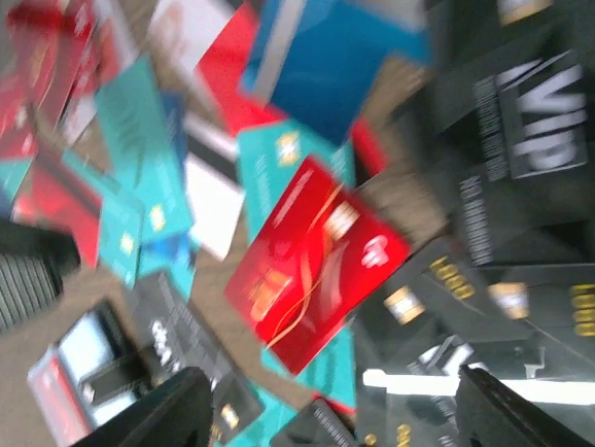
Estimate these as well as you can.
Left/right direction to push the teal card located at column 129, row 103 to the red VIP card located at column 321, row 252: right.
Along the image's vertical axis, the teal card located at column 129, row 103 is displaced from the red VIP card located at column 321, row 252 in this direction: up.
